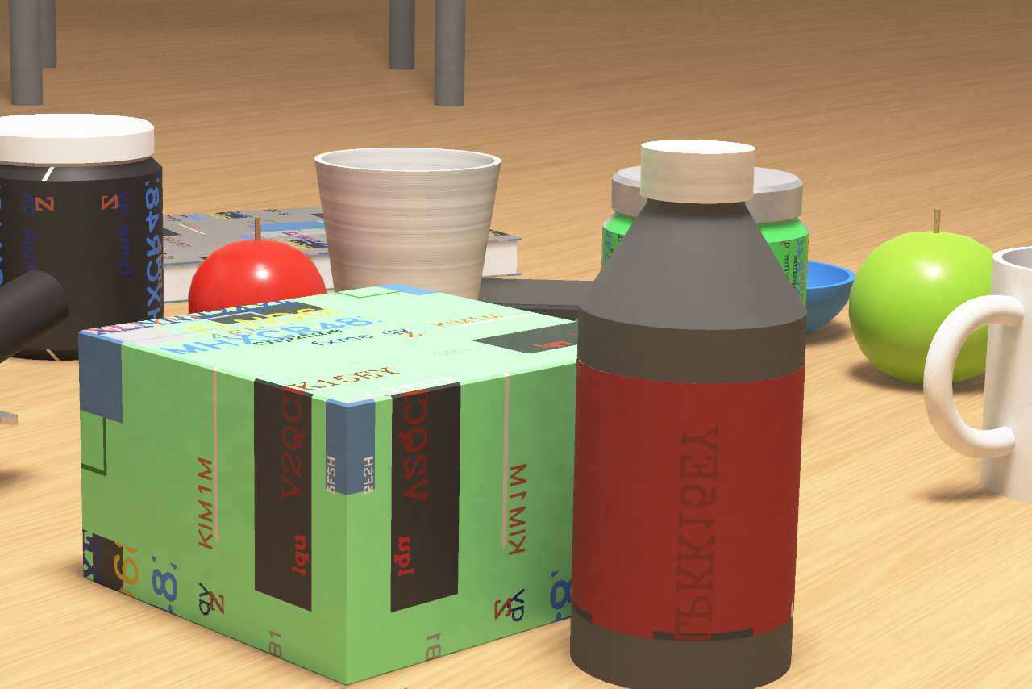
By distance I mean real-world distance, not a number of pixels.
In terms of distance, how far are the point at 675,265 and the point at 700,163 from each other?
2.7 centimetres

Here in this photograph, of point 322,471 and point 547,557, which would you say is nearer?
point 322,471

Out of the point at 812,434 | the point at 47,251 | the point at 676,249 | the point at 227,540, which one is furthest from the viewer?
the point at 47,251

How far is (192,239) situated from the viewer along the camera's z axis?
3.882 feet

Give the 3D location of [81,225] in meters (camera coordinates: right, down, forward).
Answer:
(-0.186, -0.051, 0.966)

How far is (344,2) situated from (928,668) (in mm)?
3084

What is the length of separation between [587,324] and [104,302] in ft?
1.41

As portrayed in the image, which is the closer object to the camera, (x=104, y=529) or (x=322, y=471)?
(x=322, y=471)

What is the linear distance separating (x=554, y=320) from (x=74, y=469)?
0.688ft

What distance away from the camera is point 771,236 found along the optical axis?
0.83m

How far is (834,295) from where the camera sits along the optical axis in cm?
103.2

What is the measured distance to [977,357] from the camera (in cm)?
94.2

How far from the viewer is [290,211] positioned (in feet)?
4.21

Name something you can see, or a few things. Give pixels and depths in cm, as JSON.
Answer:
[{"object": "cup", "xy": [408, 217], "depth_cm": 98.4}, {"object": "jar", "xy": [83, 219], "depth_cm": 96.6}]

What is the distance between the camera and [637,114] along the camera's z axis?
6.637ft

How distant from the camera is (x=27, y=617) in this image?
64.8 cm

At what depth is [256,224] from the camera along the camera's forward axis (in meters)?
0.96

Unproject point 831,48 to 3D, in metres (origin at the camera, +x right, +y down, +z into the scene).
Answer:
(0.399, -0.375, 2.857)
